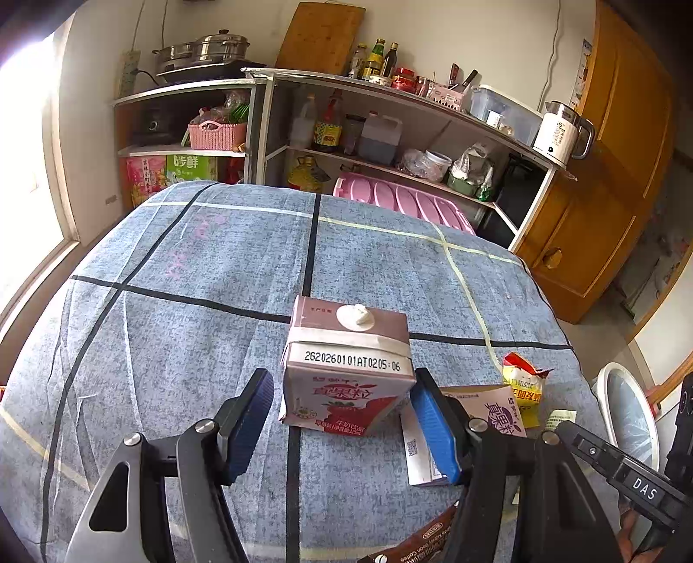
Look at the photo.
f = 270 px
**Question:** Which direction, right or left, gets the yellow snack wrapper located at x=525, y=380 over to the pink-lidded box located at x=347, y=366? Format: JSON
**Answer:** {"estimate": "left"}

**Question:** Does the pink-lidded box located at x=347, y=366 lie closer to the camera than the yellow snack wrapper, or farther from it? Format: JSON
**Answer:** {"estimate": "closer"}

**Question:** I need to know whether the pink-lidded box located at x=347, y=366 is narrow enough for fingers that open to 3.9 cm. Is it? Format: JSON
**Answer:** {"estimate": false}

